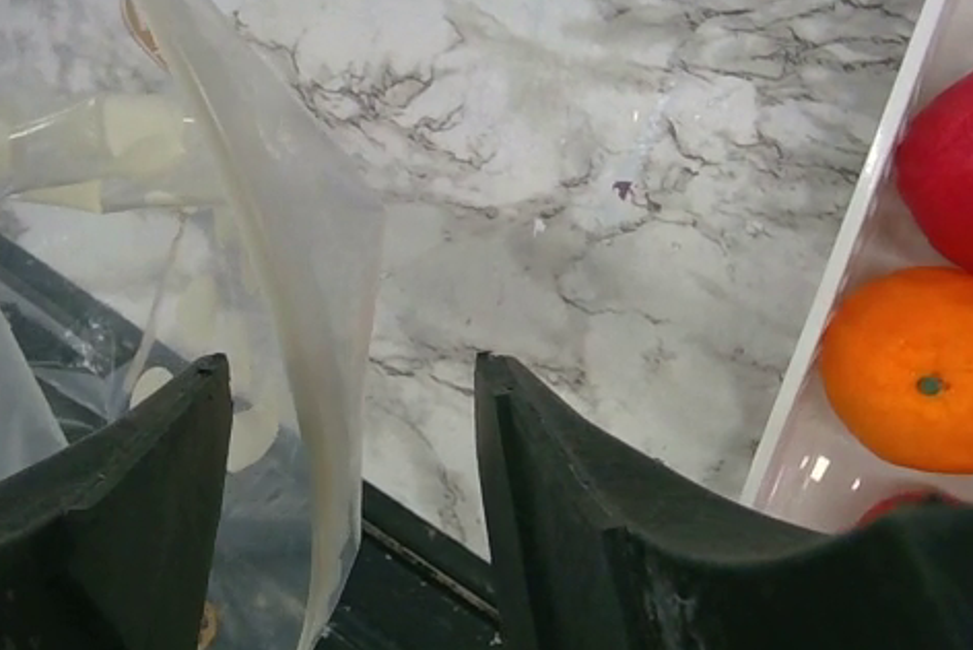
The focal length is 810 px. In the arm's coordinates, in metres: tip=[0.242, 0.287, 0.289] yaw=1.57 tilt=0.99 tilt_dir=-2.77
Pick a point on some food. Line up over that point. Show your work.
Food: pixel (969, 153)
Spot straight below the gripper: (658, 316)
Gap right in the image ≈ 0.117 m
Gap up in the image ≈ 0.057 m
Image right, in the arm's axes = (cos(yaw), sin(yaw)) = (cos(1.57), sin(1.57)) = (0.001, 1.000)
Image up, in the arm's axes = (-sin(yaw), cos(yaw)) = (-1.000, 0.001)
Move = gap right * image right + gap up * image up = 0.117 * (0.001, 1.000) + 0.057 * (-1.000, 0.001) = (-0.057, 0.117) m
Target = tip + move = (0.242, 0.287) + (-0.057, 0.117) = (0.185, 0.404) m
Length of the move = sqrt((-0.057)^2 + 0.117^2) = 0.130 m
Lined up to begin with (within 0.02 m)? 0.130 >= 0.02, so no
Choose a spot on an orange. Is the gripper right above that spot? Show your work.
Orange: pixel (928, 353)
Spot straight below the gripper: (658, 316)
Gap right in the image ≈ 0.104 m
Gap up in the image ≈ -0.010 m
Image right, in the arm's axes = (cos(yaw), sin(yaw)) = (cos(1.57), sin(1.57)) = (0.001, 1.000)
Image up, in the arm's axes = (-sin(yaw), cos(yaw)) = (-1.000, 0.001)
Move = gap right * image right + gap up * image up = 0.104 * (0.001, 1.000) + (-0.010) * (-1.000, 0.001) = (0.010, 0.104) m
Target = tip + move = (0.242, 0.287) + (0.010, 0.104) = (0.252, 0.391) m
Length of the move = sqrt(0.010^2 + 0.104^2) = 0.104 m
Lined up (within 0.02 m)? 0.104 >= 0.02, so no
